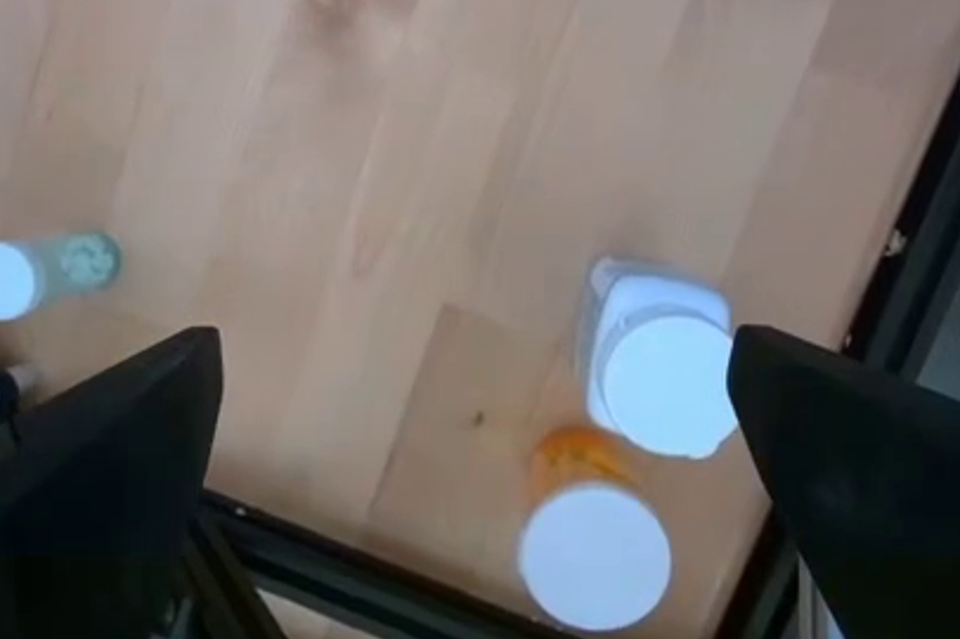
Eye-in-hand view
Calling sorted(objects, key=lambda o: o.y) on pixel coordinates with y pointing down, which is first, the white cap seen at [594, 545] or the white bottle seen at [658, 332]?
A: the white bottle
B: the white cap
A
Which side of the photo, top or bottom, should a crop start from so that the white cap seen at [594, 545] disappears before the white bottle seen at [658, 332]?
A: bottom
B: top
A
